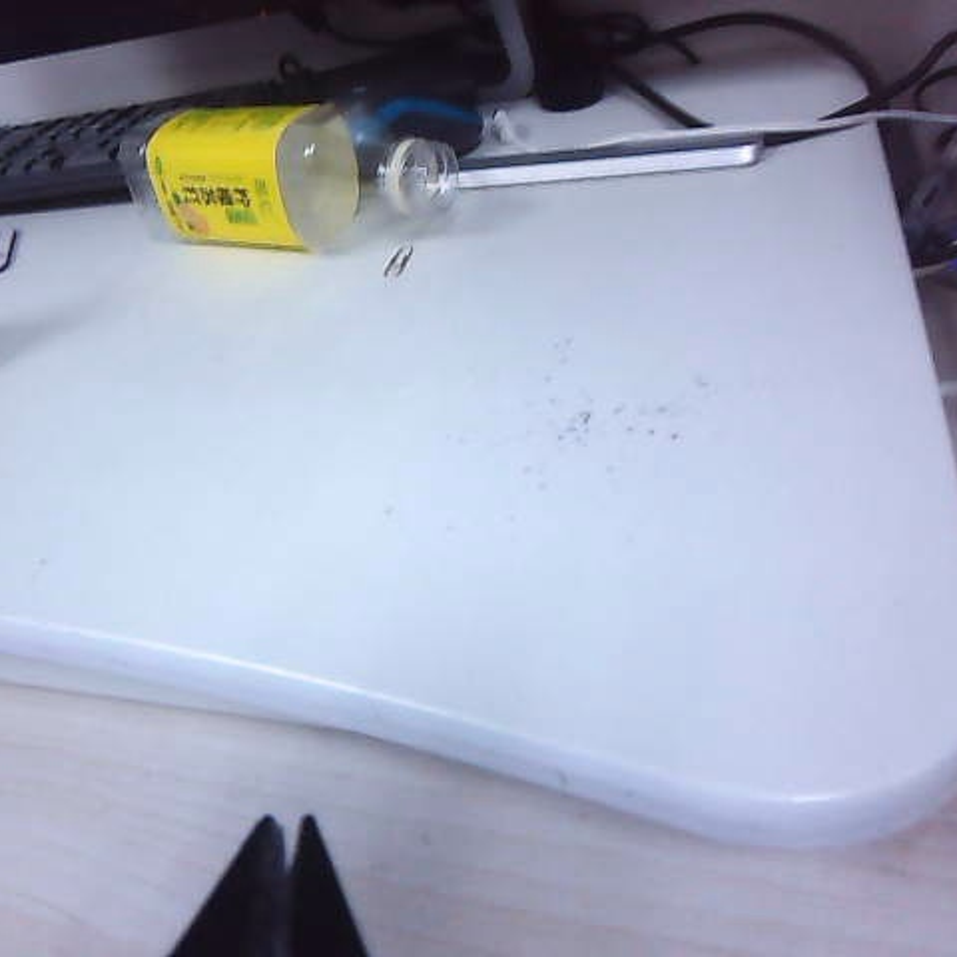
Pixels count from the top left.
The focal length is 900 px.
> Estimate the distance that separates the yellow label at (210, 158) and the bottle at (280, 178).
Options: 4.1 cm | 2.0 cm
4.1 cm
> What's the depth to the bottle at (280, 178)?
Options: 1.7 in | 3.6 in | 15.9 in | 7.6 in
15.9 in
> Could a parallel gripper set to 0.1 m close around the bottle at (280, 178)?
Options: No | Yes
Yes
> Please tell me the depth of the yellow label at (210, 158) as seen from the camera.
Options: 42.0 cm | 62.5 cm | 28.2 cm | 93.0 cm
42.0 cm
